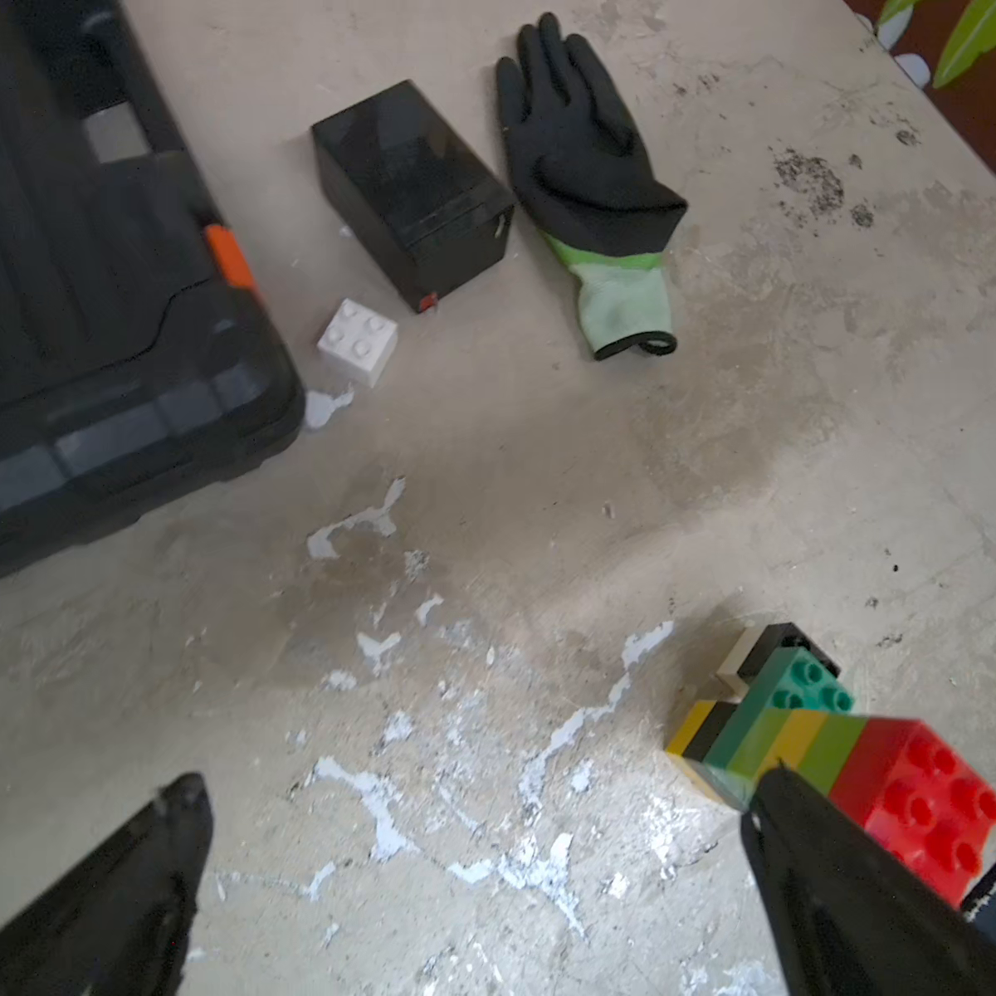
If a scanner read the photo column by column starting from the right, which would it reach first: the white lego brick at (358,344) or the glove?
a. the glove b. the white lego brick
a
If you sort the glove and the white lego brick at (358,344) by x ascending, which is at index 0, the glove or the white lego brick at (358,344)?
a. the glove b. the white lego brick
b
